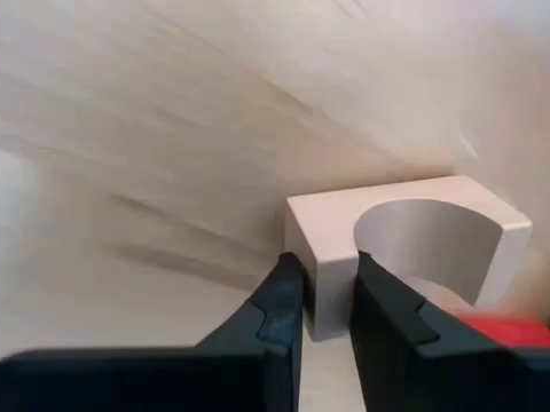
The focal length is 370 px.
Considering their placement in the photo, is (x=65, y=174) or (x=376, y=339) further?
(x=65, y=174)

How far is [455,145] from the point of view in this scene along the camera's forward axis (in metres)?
0.116

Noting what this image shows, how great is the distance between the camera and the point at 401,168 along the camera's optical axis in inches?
4.60

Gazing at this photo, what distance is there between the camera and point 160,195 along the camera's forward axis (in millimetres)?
108

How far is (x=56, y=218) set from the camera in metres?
0.107

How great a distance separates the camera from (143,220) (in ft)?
0.365

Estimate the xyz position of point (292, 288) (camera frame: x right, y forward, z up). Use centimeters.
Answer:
(0.4, 7.6, -1.7)

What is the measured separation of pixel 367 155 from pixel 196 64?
0.055 metres

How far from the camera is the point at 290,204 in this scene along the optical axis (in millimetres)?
108

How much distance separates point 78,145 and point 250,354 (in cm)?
8.6

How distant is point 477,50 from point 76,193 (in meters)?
0.120

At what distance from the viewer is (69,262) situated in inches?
4.48

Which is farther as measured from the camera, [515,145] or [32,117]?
[515,145]

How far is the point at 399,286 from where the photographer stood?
0.076m

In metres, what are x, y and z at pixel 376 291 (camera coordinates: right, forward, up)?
(0.021, 0.077, -0.018)

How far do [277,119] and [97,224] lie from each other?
0.060 metres

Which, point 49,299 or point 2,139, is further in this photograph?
point 49,299
